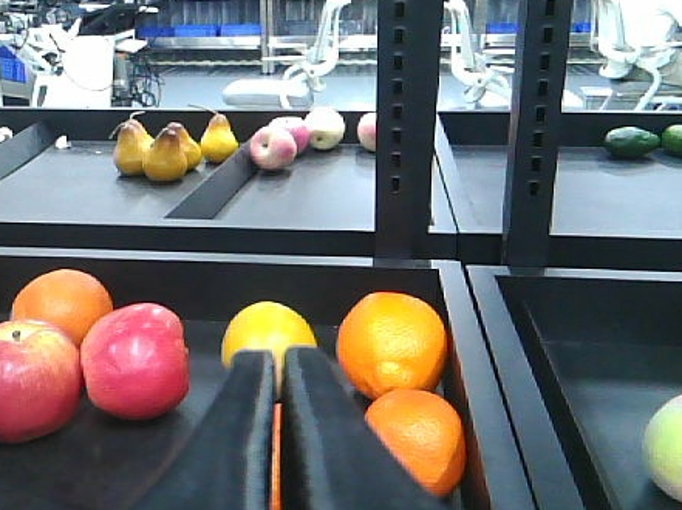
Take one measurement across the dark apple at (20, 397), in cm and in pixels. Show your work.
True size ≈ 9.3 cm
Opposite edges: (20, 320), (20, 441)
Size in pixels = 441 - 320 = 121 px
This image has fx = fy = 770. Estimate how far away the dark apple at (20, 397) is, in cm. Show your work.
Depth = focal length × true size / size in pixels = 770 × 9.3 / 121 = 59.2 cm
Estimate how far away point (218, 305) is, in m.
0.805
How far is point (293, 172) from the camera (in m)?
1.341
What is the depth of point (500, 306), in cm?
67.4
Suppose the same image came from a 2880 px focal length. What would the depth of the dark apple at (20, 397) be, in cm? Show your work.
Depth = focal length × true size / size in pixels = 2880 × 9.3 / 121 = 221.4 cm
